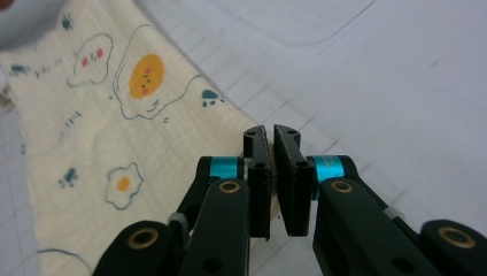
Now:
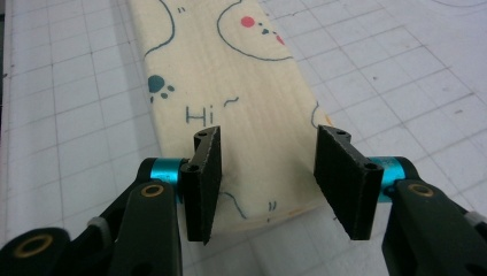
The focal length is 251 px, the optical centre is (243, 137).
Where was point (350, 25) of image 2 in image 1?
[219, 105]
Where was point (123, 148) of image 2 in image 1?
out of view
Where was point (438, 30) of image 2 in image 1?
[298, 79]
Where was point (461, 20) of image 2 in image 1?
[319, 58]
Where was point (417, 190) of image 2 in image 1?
on the gripper
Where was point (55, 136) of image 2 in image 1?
out of view
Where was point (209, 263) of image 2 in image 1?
out of view
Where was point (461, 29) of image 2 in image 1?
[319, 69]
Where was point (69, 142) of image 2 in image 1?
out of view
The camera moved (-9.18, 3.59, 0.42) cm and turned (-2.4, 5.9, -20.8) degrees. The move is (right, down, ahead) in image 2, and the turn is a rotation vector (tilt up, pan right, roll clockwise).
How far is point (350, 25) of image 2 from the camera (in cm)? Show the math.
Same point in image 1: (219, 105)
Lens distortion: small
Without the rotation = (219, 105) rotated by (2.4, -5.9, 20.8) degrees = (208, 83)
Parallax in x = 208 - 350 = -142 px
Pixels from centre = 208 - 243 = -35 px
Depth = (focal length * move right - pixels from centre * move ahead) / parallax = (251 * (-9.18) - (-35) * 0.42) / (-142) = (-2304.18 - (-14.7)) / (-142) = -2289.48 / (-142) = 16.1 cm
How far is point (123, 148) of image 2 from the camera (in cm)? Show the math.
Same point in image 1: out of view, so can't triangulate
Depth ~ 12.2 cm
